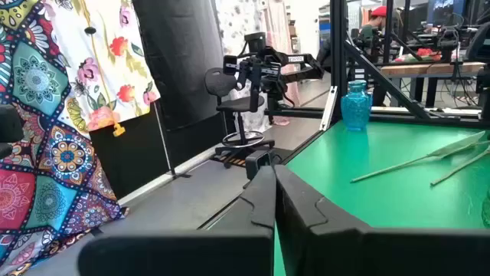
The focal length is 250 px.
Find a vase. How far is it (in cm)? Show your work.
Position in the image: (356, 103)
Endpoints: (356, 80), (356, 130)
Span in pixels = 130 - 80 = 50 px
True span ≈ 13.6 cm
Depth = focal length × true span / span in pixels = 250 × 13.6 / 50 = 68.0 cm
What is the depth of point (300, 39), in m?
3.50
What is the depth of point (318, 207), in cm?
6.9
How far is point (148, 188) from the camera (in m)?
1.98
